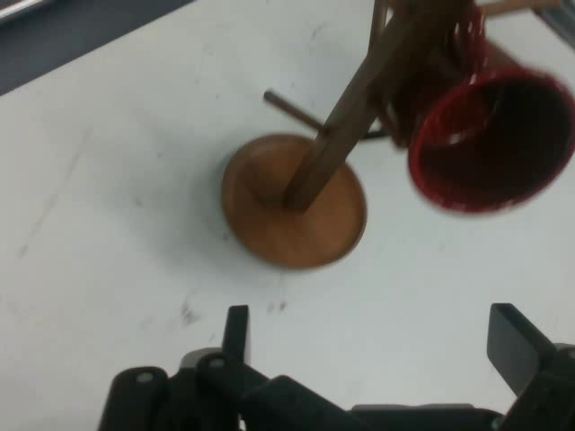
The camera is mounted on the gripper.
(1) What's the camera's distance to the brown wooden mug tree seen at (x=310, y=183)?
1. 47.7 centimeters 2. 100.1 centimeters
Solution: 1
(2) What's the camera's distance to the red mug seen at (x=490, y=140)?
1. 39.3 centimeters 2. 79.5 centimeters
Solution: 1
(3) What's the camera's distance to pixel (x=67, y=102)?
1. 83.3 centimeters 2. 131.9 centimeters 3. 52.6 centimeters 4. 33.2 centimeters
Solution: 3
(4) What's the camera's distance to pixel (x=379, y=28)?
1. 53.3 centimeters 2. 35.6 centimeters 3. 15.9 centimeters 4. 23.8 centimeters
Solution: 2
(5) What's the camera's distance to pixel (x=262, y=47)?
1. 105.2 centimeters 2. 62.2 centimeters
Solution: 2
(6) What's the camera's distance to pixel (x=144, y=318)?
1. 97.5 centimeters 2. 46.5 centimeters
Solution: 2
